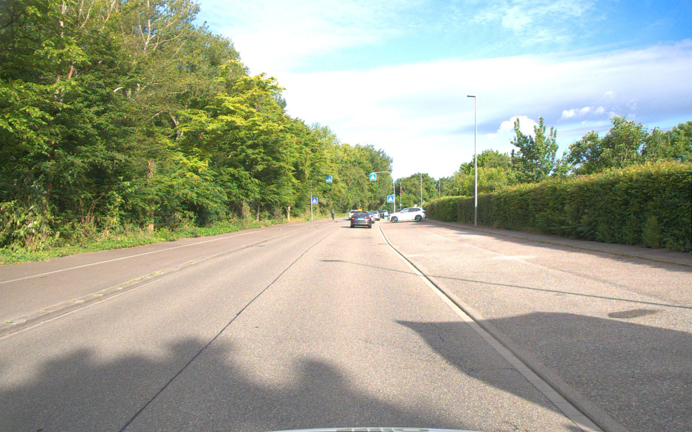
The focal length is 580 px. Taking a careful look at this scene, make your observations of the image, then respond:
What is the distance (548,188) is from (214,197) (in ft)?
66.6

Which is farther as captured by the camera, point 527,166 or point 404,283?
point 527,166

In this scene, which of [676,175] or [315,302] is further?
[676,175]

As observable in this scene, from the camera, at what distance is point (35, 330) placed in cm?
887

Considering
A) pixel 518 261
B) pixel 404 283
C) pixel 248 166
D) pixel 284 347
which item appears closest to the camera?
pixel 284 347

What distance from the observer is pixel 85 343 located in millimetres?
7496

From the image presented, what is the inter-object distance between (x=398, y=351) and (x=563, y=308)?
3.29 m

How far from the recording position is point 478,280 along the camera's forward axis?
1225cm

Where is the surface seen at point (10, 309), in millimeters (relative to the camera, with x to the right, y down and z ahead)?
(-5833, 1585, 9955)

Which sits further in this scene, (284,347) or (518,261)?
(518,261)

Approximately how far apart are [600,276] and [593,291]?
78.5 inches

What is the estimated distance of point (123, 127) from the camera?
2341cm

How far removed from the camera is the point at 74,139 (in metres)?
20.2

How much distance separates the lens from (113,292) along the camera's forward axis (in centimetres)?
1225

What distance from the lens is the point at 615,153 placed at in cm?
2278

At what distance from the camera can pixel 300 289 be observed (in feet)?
38.1

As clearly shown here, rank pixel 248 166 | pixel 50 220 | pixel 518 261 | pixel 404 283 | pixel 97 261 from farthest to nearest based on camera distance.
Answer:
pixel 248 166
pixel 50 220
pixel 97 261
pixel 518 261
pixel 404 283

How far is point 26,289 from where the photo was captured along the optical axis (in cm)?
1222

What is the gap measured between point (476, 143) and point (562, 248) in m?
20.7

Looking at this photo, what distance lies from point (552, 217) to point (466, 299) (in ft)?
54.8

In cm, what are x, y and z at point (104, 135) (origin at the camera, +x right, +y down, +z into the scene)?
(-945, -282, 2223)

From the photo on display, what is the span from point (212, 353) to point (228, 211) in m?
39.9

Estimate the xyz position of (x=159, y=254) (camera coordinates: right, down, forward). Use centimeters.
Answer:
(-707, 147, 2141)
